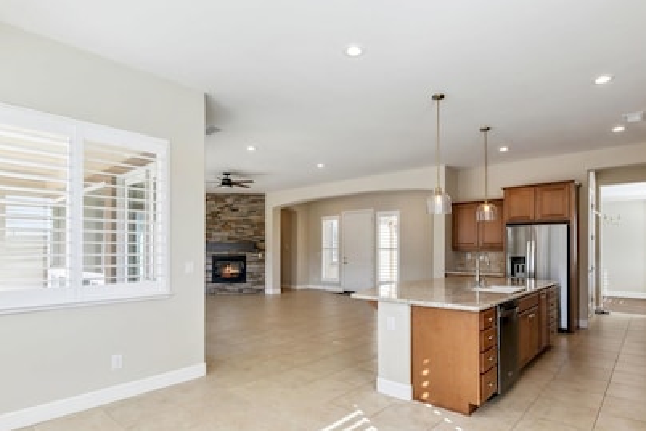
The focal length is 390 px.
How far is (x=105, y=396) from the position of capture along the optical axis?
126 inches

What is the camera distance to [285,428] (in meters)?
2.75

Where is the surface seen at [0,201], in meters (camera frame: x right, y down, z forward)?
(-2.29, -0.09, 2.83)

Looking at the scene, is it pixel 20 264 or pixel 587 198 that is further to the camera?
pixel 587 198

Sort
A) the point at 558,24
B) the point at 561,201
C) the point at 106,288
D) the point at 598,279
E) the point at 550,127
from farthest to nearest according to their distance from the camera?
the point at 598,279, the point at 561,201, the point at 550,127, the point at 106,288, the point at 558,24

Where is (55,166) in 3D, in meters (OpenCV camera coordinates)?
(-2.07, -0.37, 3.09)

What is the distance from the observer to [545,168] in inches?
259

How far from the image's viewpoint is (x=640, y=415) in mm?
2865

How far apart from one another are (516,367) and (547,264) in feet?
9.42

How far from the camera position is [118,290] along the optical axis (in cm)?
336

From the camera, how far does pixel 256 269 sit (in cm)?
1063

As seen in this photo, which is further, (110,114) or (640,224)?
(640,224)

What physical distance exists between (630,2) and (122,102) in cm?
384

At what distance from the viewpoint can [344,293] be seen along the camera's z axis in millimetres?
10454

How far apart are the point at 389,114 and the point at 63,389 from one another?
163 inches

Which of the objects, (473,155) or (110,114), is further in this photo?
(473,155)

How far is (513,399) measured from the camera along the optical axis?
3.24 metres

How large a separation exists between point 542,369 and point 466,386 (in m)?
1.63

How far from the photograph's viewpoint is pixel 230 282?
1054 cm

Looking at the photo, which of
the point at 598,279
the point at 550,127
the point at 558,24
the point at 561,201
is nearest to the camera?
the point at 558,24

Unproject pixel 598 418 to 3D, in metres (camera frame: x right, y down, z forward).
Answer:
(2.12, 1.56, 2.83)

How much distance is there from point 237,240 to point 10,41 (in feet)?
26.0

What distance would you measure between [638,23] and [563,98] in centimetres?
141
